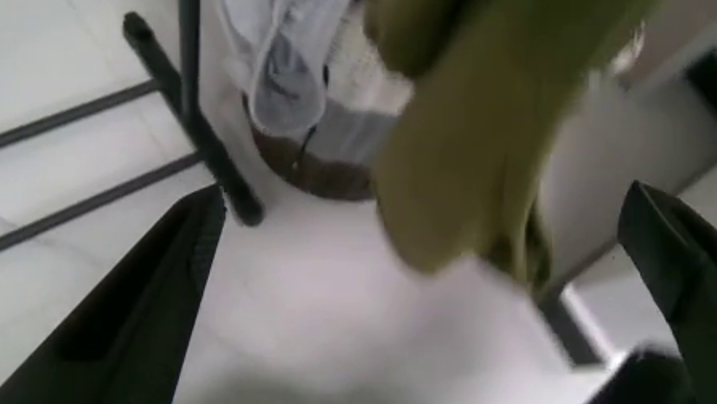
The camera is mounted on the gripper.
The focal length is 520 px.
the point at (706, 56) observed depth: 1.252 metres
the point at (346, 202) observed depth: 0.898 metres
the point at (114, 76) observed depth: 0.860 metres
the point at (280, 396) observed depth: 0.758 metres
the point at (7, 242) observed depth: 0.729 metres
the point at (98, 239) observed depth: 0.765 metres
